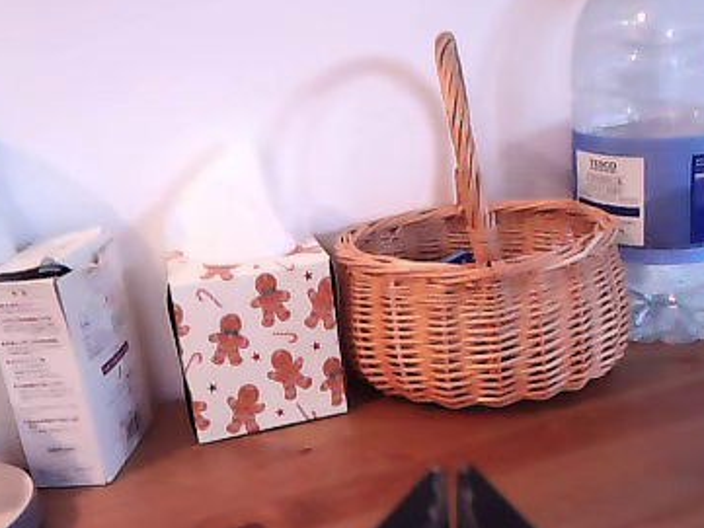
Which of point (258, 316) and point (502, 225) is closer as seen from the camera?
point (258, 316)

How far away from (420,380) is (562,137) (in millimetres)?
278

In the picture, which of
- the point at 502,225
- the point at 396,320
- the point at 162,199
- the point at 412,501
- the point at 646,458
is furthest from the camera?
the point at 502,225

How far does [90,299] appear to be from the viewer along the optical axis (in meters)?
0.60

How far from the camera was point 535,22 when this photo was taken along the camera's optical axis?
2.398 feet

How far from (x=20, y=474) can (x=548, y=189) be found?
1.577 feet

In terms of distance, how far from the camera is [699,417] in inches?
23.30

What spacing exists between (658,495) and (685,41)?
340 millimetres

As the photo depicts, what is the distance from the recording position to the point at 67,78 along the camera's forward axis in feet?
2.10

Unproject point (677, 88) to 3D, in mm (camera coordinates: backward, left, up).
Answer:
(-651, -243, 131)

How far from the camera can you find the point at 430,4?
70.1 cm

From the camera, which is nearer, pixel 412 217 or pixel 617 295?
pixel 617 295

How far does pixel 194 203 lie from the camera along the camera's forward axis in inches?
26.04

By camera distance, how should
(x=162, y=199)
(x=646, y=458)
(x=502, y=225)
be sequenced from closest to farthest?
1. (x=646, y=458)
2. (x=162, y=199)
3. (x=502, y=225)

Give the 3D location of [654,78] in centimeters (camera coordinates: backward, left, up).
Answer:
(-65.3, -22.6, 13.9)

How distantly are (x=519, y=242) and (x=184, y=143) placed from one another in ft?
0.92

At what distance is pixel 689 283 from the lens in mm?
685

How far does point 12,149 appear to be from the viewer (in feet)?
2.10

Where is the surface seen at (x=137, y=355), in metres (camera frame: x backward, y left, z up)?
(-0.672, 0.159, -0.069)

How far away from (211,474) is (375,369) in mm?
137

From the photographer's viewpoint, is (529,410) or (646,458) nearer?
(646,458)

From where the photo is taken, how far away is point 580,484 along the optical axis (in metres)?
0.53

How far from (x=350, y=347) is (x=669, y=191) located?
271 mm
